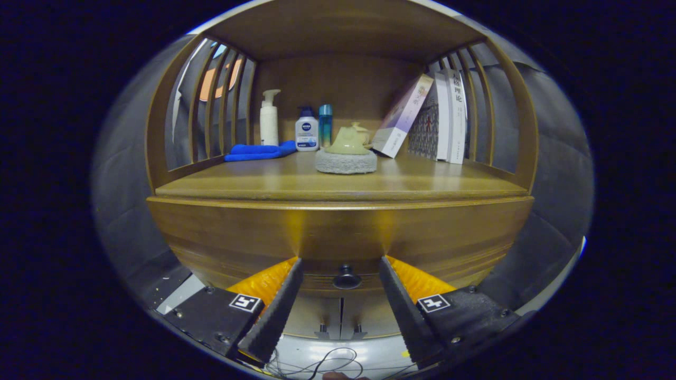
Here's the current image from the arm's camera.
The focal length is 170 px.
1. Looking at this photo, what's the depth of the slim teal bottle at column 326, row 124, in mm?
402 mm.
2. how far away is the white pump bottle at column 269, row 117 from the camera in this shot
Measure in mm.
350 mm.
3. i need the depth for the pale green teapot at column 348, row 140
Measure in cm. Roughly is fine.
18 cm.
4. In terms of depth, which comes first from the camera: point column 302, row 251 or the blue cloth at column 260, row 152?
Point column 302, row 251.
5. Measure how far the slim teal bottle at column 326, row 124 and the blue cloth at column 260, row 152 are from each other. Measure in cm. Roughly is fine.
19 cm.
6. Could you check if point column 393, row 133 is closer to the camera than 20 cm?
No.
